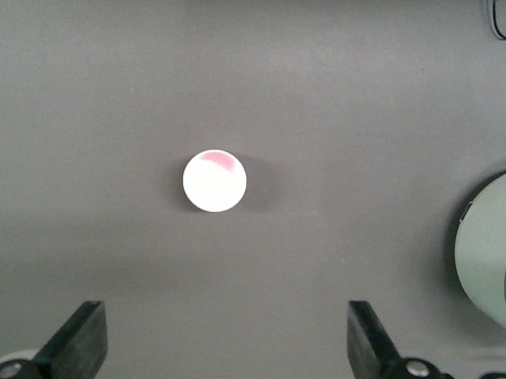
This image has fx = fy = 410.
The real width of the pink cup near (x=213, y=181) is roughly 7.9 cm.
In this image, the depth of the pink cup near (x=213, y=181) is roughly 51.4 cm.
